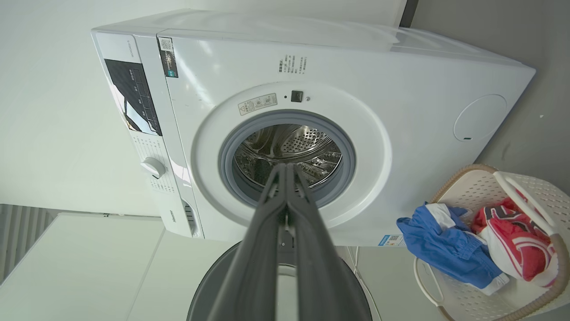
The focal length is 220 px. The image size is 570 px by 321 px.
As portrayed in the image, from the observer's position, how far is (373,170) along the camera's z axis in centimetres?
55.3

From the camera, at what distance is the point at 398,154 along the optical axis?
19.83 inches

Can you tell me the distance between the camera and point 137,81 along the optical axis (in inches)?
16.01

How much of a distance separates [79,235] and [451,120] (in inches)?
86.72

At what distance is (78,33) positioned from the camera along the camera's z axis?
897 millimetres

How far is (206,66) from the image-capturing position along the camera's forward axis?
38.2 cm

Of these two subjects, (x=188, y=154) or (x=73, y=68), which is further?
(x=73, y=68)

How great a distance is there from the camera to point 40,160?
1.352m

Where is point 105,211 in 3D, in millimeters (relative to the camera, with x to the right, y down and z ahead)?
(-1356, 408, 1658)

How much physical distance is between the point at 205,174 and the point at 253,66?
0.299 metres

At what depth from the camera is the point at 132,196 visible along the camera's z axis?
1.547 m

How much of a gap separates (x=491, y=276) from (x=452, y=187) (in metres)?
0.205

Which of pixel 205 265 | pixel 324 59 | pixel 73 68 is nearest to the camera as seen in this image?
pixel 324 59

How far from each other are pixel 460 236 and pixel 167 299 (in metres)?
1.372

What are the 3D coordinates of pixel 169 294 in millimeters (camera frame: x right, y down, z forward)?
(-620, 754, 1193)

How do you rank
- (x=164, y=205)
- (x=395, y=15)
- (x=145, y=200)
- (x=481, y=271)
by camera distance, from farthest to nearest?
1. (x=145, y=200)
2. (x=395, y=15)
3. (x=164, y=205)
4. (x=481, y=271)

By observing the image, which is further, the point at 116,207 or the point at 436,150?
the point at 116,207

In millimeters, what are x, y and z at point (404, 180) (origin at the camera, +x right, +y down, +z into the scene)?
(312, 56, 556)

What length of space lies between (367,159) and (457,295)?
1.171 feet

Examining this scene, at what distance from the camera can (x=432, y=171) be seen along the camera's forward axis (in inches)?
21.27

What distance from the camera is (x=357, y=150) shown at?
20.43 inches

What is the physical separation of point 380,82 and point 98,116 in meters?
1.392
